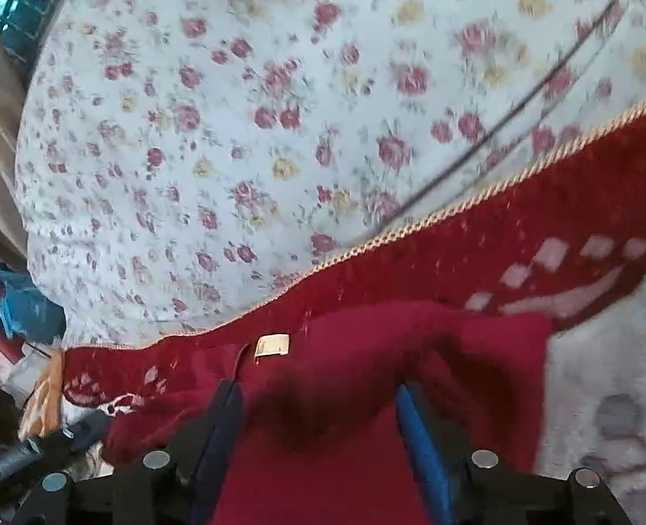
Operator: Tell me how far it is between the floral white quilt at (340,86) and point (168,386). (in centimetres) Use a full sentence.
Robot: The 3D distance between the floral white quilt at (340,86) and point (168,386) comes to 41.9cm.
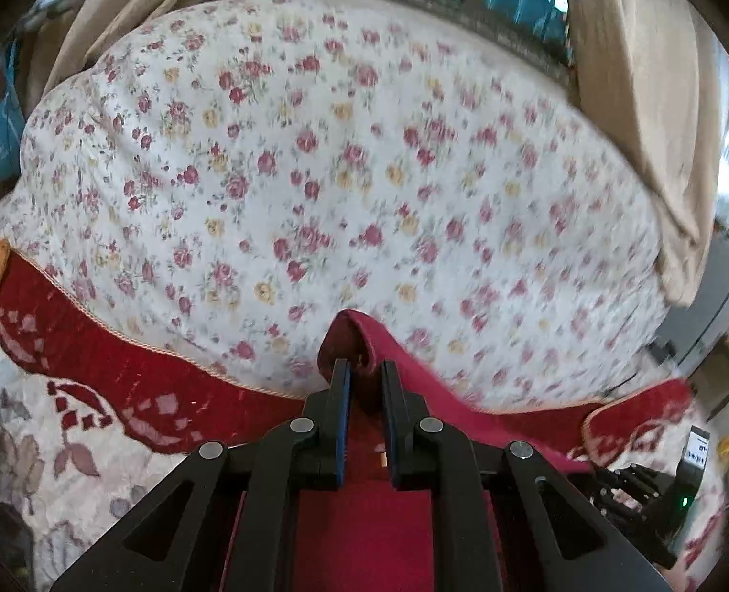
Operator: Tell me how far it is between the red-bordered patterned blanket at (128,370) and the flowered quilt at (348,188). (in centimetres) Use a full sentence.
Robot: The 3D distance between the red-bordered patterned blanket at (128,370) and the flowered quilt at (348,188) comes to 36.3cm.
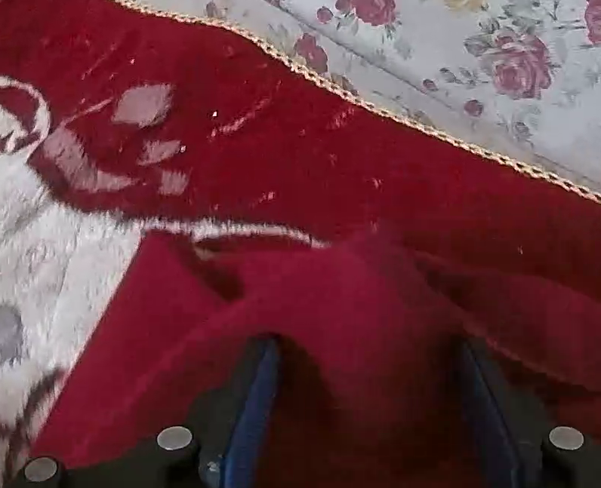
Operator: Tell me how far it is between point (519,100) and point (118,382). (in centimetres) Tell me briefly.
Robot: The 3D distance between point (519,100) and point (118,382) comes to 18.7cm.
